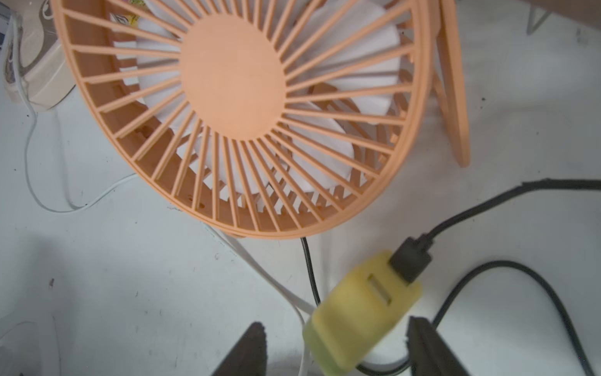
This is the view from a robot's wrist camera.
Query: Please tell me the depth of the surface at 127,1 as seen from the camera.
1: 8.5 cm
2: 5.1 cm
3: 3.0 cm
4: 14.3 cm
Result: 1
Query: Please tell me the depth of the surface at 157,368 as seen from the camera.
1: 19.9 cm
2: 11.4 cm
3: 34.7 cm
4: 60.6 cm
Result: 1
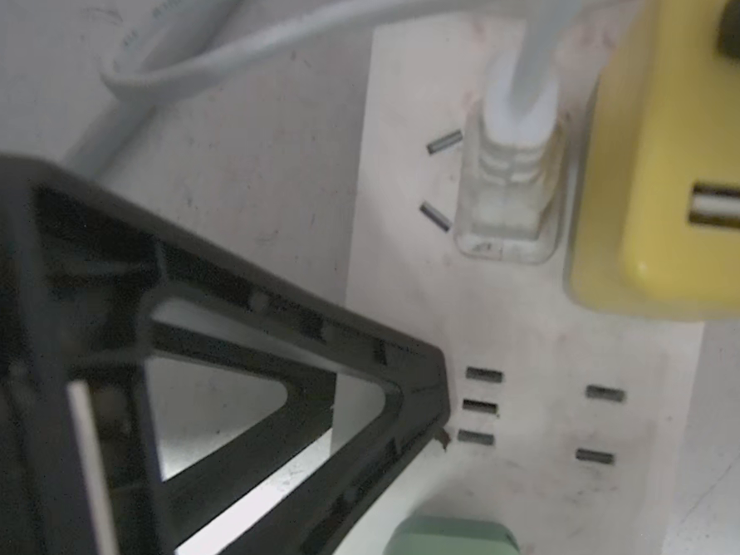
Query: Please tell me the depth of the surface at 664,87 as seen from the camera.
1: 11.7 cm
2: 7.1 cm
Result: 2
Query: Please tell me the depth of the surface at 661,153 as seen from the camera.
1: 3.4 cm
2: 7.1 cm
3: 1.6 cm
Result: 2
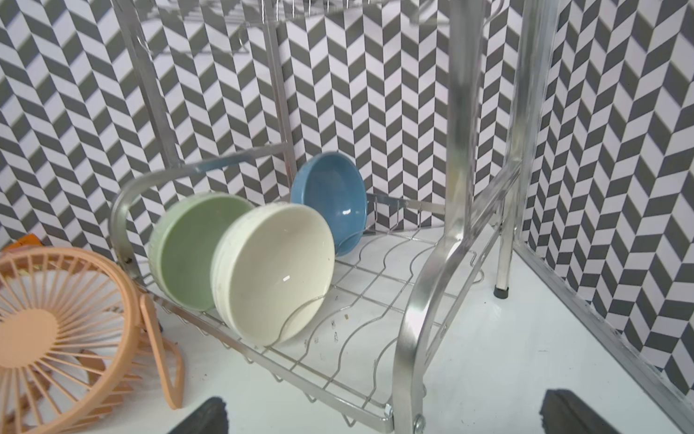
Query: Please tell me the depth of the surface at 263,215 as seen from the camera.
1: 22.8 cm
2: 34.1 cm
3: 15.3 cm
Result: 1
Query: Please tell me the depth of the surface at 483,124 as seen from the camera.
1: 46.3 cm
2: 89.1 cm
Result: 1
